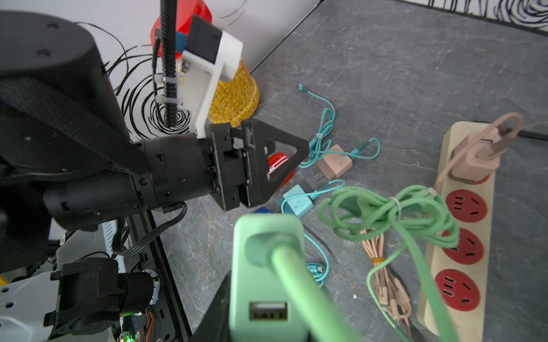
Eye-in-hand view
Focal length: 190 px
Input: How far does the TCP still need to travel forward to reach the level of the cream power strip near (x=457, y=265), in centimetres? A rough figure will do. Digits only.
Output: 9
Input: left or right of the jaws: the cream power strip near (x=457, y=265)
Output: right
